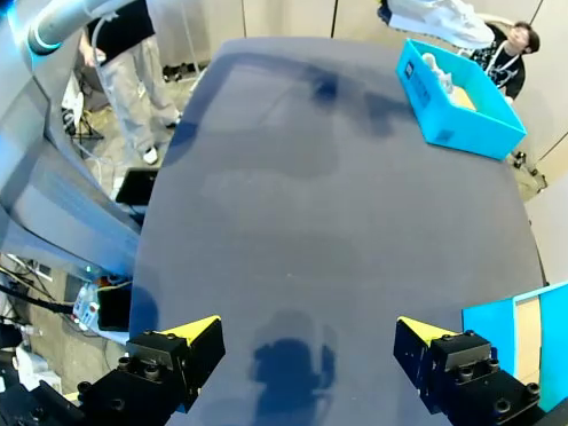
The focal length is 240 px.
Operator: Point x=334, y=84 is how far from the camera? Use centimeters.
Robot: 62 cm
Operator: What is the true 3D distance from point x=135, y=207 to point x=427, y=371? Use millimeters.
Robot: 1184 mm
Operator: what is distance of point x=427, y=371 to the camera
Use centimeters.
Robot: 7 cm
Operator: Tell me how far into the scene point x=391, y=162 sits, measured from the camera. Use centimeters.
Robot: 49 cm
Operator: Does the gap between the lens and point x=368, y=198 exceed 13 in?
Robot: Yes
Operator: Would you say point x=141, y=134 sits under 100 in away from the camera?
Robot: Yes
